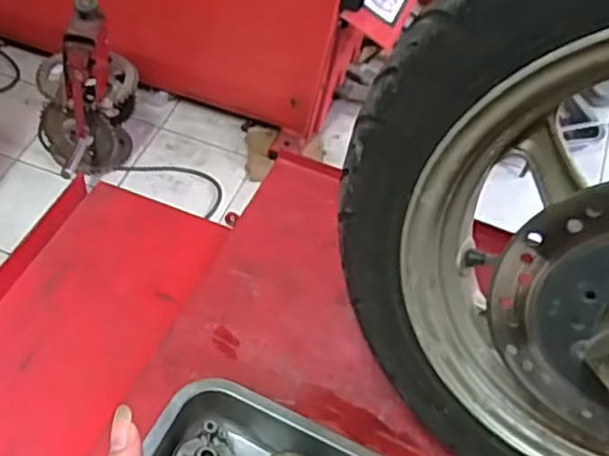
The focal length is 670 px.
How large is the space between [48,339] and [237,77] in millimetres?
817

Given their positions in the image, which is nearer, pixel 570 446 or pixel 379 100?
pixel 379 100

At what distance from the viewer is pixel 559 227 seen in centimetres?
42.3

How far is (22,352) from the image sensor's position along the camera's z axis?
57.9cm

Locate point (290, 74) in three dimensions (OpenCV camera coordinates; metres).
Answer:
(-0.037, -0.254, 1.235)

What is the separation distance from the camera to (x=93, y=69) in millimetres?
1063

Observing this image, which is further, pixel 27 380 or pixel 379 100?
pixel 27 380

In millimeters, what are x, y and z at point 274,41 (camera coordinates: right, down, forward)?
(-64, -307, 1229)

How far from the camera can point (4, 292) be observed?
0.617 meters

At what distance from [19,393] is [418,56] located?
0.418m

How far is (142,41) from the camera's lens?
139.1cm

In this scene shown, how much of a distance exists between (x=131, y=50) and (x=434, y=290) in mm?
1066

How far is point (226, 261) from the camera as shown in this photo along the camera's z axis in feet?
2.263

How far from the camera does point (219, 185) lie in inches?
47.75

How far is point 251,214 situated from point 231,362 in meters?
0.189

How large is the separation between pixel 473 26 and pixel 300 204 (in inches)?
14.00

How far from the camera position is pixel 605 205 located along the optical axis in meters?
0.407

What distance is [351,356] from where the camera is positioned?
65.1 centimetres

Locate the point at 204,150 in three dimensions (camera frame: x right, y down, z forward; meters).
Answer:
(-0.193, -0.137, 1.262)

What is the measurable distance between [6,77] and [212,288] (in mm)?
907
